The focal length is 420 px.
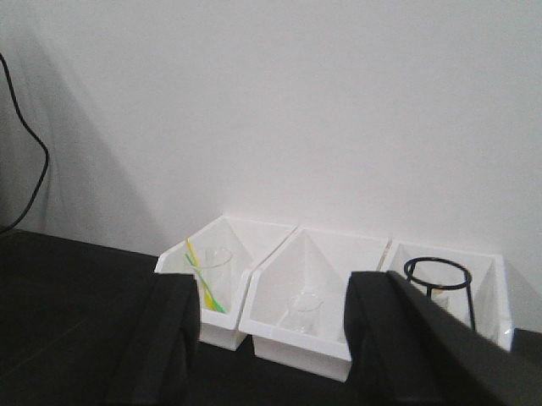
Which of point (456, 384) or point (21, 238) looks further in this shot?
point (21, 238)

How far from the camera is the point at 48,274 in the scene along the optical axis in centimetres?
83.8

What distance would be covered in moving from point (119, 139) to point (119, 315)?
82.1 cm

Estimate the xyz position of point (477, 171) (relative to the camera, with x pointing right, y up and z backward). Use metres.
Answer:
(0.293, 0.026, -0.599)

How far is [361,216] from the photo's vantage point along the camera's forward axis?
689 millimetres

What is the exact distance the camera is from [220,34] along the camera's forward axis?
0.701m

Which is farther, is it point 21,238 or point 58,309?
point 21,238

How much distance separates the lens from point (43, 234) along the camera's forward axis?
103.5 centimetres

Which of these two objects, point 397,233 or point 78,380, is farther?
point 397,233

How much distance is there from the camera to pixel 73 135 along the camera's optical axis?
90.7cm

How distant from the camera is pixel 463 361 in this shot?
0.234 feet

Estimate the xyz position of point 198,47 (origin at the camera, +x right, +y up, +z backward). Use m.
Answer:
(-0.124, 0.244, -0.725)

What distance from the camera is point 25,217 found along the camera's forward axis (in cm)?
104.9

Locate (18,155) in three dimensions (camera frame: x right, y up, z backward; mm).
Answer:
(-594, 80, -998)

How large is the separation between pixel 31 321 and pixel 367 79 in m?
0.652

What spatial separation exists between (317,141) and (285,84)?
10.6 centimetres

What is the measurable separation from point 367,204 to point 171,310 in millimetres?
608

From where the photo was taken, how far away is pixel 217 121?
2.463ft

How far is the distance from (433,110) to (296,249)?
30.0 cm

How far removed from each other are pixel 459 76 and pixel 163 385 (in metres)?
0.600

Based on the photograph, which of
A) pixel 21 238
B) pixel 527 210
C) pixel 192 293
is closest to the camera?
pixel 192 293

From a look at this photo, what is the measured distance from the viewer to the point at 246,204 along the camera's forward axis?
774 mm

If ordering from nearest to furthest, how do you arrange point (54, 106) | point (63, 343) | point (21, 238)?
point (63, 343) < point (54, 106) < point (21, 238)
